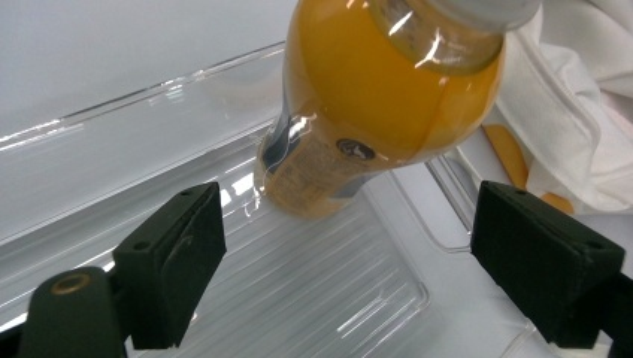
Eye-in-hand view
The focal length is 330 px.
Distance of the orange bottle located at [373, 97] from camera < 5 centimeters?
no
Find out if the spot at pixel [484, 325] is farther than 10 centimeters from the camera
yes
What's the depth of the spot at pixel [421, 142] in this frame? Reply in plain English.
From the lens, the spot at pixel [421, 142] is about 7.9 centimeters away.
